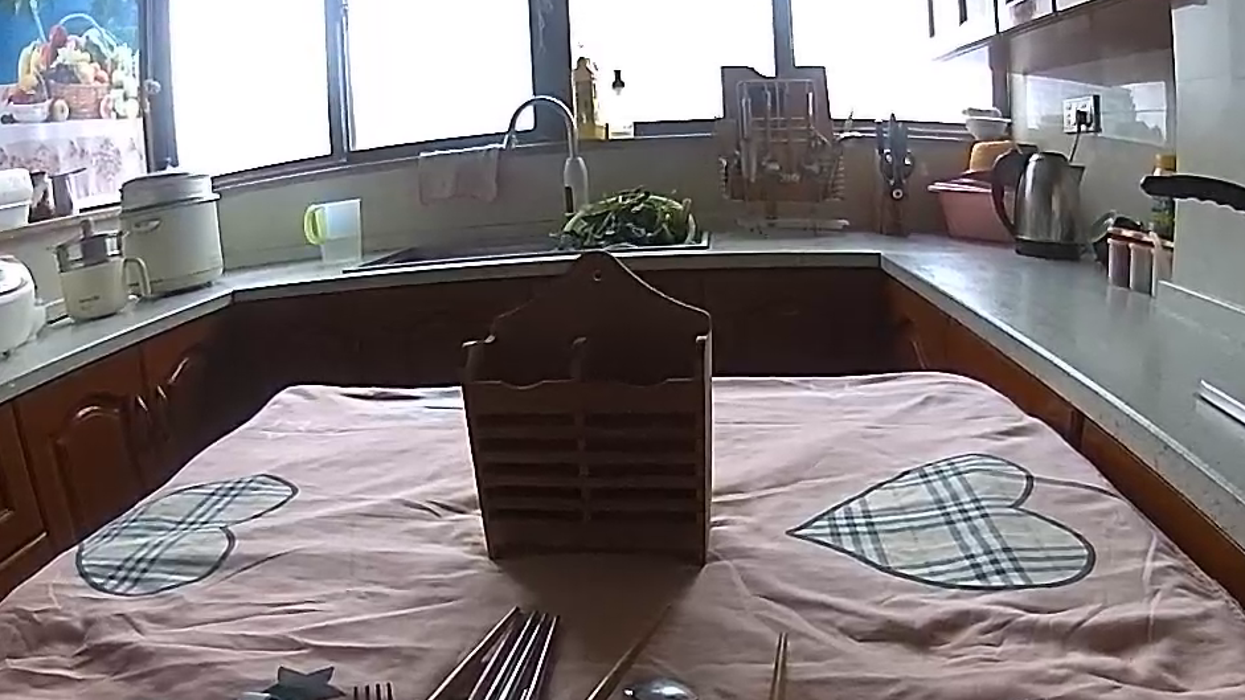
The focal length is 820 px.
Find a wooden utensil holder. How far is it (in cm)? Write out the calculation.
Location: (589, 436)
Endpoints: (587, 253), (587, 553)
Span in the image = 553 - 253 = 300 px
Physical span: about 19.3 cm
Distance from the camera = focal length * physical span / span in the image = 820 * 19.3 / 300 = 52.8 cm
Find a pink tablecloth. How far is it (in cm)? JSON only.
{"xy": [953, 680], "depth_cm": 35.1}
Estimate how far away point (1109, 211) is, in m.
1.477
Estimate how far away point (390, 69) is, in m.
2.198
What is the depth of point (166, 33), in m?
2.115
